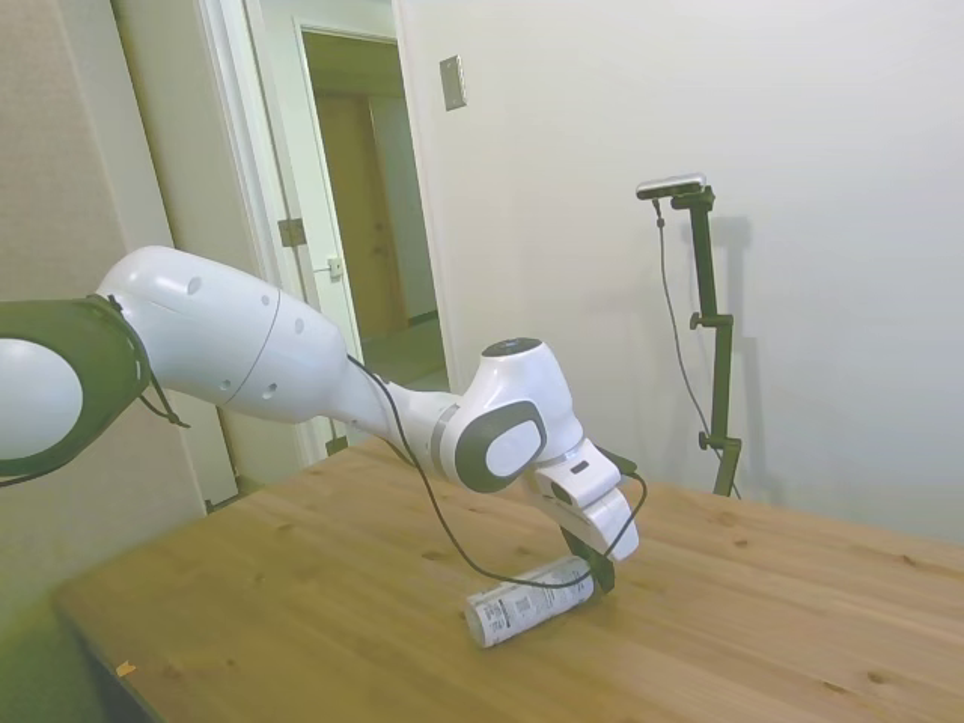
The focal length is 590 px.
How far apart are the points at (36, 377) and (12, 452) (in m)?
0.045
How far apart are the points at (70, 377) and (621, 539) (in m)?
0.517
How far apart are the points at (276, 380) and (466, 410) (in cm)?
20.7
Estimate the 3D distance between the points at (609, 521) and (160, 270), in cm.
48.0
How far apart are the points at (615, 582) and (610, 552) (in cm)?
13.1
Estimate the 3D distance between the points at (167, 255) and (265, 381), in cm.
11.5
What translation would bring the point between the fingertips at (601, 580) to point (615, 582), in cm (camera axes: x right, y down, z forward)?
1.2, -0.6, -2.2
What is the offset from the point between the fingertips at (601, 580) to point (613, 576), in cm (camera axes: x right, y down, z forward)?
0.9, -1.6, -2.8
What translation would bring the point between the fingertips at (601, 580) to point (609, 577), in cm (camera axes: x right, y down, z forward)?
0.3, -1.5, -3.1
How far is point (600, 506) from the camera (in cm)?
63.0
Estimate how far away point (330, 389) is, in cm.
49.9
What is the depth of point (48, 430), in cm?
34.0
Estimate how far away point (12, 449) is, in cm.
33.3
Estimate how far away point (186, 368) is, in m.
0.434
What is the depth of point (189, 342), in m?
0.427
